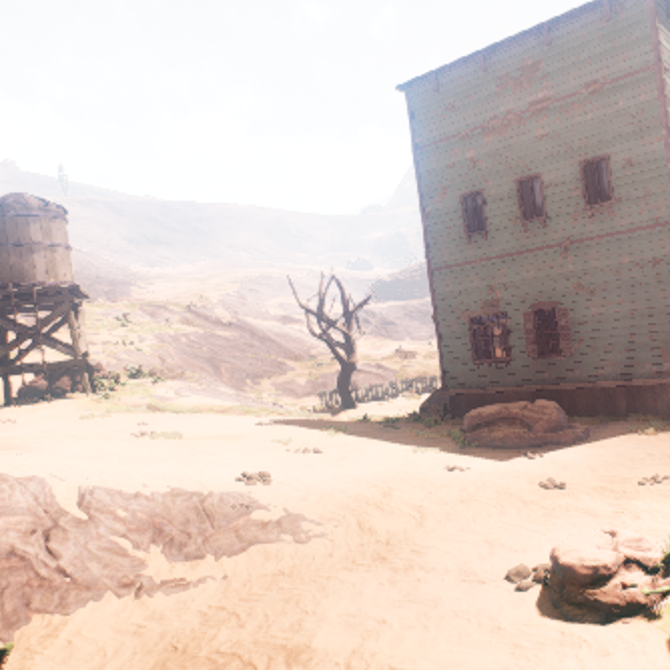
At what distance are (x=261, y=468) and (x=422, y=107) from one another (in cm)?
1362

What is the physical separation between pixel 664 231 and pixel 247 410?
14.3 meters

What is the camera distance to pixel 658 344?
15881mm

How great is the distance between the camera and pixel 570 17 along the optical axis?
16894 mm

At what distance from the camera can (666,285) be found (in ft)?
51.3

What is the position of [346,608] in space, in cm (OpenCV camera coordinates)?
(17, 313, 735)

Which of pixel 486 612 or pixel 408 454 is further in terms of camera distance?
pixel 408 454

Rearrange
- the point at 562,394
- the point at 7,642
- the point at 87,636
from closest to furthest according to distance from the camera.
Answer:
the point at 7,642, the point at 87,636, the point at 562,394

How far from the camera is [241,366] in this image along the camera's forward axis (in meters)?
38.8

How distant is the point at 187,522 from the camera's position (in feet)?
31.9

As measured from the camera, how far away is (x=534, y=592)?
6.82 metres

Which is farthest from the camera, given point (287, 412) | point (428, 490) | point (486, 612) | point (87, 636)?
point (287, 412)

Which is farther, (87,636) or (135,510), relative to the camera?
(135,510)

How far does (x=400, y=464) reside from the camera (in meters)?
13.1

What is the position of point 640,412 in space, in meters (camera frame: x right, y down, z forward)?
(8.36, 2.10, 16.46)

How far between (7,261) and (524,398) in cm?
1646

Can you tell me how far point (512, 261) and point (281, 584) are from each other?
43.2 ft

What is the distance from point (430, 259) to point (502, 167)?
3.82m

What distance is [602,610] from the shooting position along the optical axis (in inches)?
233

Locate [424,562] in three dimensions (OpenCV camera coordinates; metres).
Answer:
(1.22, 3.01, 8.36)

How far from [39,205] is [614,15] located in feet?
59.0

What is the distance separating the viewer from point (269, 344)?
150 ft

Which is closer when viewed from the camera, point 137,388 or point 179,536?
point 179,536
